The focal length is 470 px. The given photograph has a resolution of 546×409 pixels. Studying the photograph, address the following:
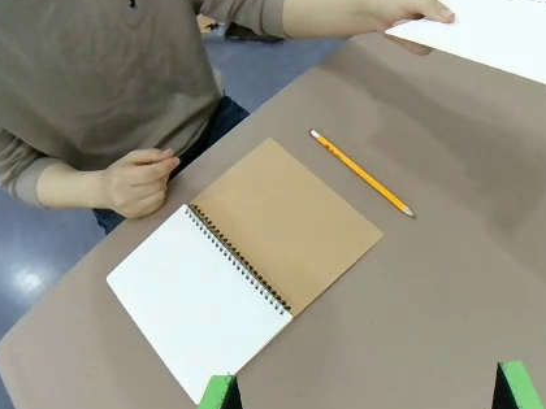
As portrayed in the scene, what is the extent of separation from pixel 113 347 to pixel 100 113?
336mm

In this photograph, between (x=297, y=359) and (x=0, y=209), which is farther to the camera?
(x=0, y=209)

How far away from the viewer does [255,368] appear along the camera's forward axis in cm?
48.2

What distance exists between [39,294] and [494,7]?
177.4 centimetres

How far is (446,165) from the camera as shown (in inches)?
21.29

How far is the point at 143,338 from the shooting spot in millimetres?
531

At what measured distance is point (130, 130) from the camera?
0.725 metres

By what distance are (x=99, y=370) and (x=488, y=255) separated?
1.560ft

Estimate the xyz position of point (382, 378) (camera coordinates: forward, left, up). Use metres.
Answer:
(0.444, -0.109, -0.176)

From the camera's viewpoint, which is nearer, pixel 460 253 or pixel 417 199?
pixel 460 253

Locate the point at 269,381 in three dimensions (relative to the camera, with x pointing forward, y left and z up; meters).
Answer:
(0.471, 0.006, -0.185)

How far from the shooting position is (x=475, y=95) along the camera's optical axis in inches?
22.82

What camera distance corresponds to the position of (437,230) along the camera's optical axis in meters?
0.505

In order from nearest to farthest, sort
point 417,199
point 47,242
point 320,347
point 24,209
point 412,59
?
1. point 320,347
2. point 417,199
3. point 412,59
4. point 47,242
5. point 24,209

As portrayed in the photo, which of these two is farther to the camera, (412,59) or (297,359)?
(412,59)

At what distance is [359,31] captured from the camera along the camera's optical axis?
22.31 inches

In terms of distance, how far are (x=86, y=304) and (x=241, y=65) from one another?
5.375 feet

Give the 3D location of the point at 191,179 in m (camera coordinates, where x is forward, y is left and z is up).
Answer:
(0.624, 0.109, 0.033)

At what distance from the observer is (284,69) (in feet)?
6.418

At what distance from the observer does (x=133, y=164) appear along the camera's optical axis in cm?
57.5

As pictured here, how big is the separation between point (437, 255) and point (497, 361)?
5.28 inches

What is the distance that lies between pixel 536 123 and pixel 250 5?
432 millimetres

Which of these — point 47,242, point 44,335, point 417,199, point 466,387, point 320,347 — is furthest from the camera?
point 47,242
